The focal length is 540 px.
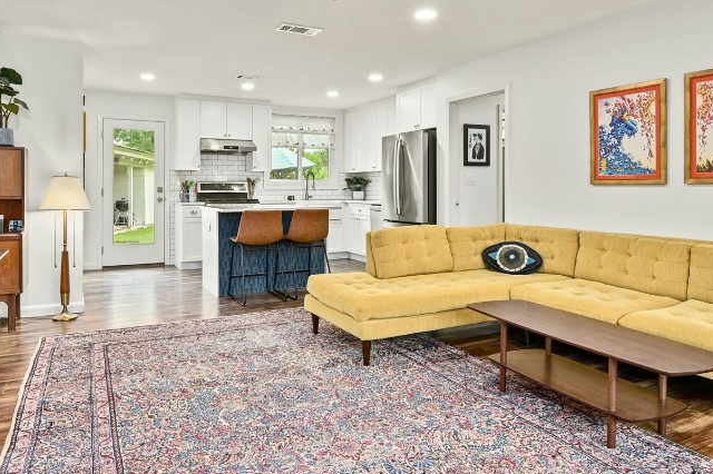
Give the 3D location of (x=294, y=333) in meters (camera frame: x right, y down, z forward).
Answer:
(-0.50, 0.74, 4.34)

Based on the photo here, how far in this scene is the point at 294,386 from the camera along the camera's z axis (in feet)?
10.6

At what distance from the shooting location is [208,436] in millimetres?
2603

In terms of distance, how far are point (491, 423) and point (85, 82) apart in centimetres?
652

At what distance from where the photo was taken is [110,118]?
752cm

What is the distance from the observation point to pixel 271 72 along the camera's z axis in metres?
6.32

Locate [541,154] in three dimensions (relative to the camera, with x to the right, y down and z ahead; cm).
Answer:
(174, -80, 519)

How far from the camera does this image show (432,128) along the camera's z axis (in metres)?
6.63

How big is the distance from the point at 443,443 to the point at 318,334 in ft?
6.10

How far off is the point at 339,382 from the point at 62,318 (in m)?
2.82

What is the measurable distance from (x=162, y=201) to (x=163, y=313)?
3427 mm

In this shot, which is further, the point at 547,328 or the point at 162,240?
the point at 162,240

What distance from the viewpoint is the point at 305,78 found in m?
6.65

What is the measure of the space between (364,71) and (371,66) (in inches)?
11.3

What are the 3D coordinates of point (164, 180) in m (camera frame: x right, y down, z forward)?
(-2.91, -0.87, 7.99)

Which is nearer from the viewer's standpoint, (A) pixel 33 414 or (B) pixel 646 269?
(A) pixel 33 414

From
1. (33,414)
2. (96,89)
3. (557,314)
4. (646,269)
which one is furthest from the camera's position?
(96,89)

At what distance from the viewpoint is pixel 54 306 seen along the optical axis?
16.4 feet

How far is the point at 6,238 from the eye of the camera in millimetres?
4359

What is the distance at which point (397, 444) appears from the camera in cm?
257

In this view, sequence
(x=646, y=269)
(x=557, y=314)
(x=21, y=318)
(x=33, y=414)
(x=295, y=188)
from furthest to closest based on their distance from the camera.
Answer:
(x=295, y=188)
(x=21, y=318)
(x=646, y=269)
(x=557, y=314)
(x=33, y=414)

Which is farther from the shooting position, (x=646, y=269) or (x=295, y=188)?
(x=295, y=188)

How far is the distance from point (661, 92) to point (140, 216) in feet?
22.0
